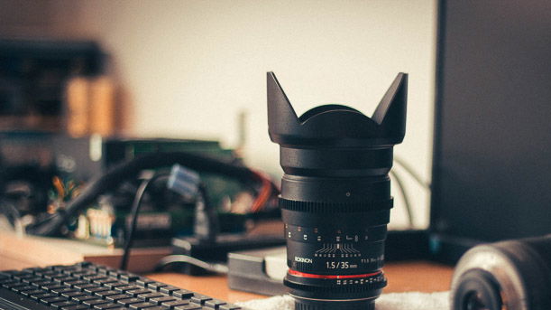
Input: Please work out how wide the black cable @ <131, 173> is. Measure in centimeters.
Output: 1.7
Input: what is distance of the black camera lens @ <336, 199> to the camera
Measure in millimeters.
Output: 844
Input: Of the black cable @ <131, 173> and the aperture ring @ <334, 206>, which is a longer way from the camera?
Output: black cable
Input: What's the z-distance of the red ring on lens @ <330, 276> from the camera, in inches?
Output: 33.5
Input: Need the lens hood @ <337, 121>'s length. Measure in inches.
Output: 3.9
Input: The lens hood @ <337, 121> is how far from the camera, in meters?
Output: 0.829
